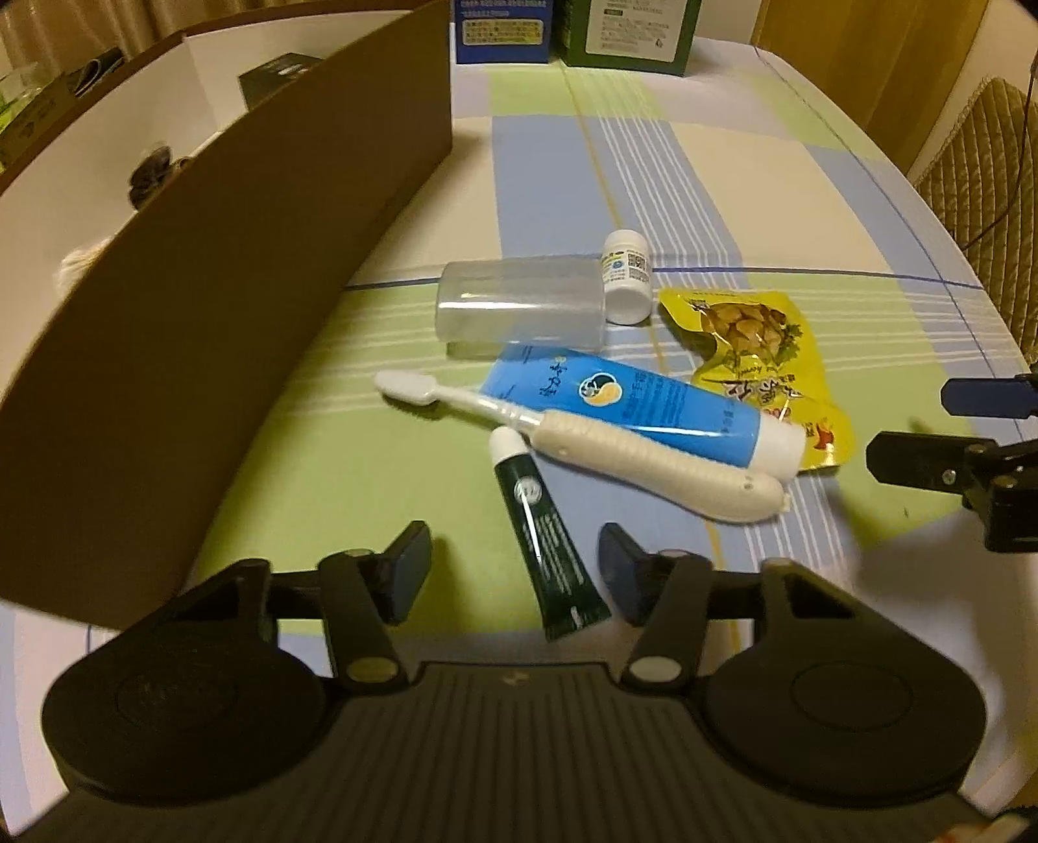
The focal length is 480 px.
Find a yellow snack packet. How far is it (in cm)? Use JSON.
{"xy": [753, 357], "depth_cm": 20.3}
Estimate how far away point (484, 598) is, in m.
0.168
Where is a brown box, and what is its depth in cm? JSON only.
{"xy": [215, 312], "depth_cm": 14.6}
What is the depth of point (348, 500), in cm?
18.4
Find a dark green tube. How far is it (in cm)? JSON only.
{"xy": [549, 539], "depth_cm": 16.9}
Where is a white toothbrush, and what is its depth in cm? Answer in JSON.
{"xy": [623, 448], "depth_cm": 17.4}
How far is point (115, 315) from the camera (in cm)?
10.2
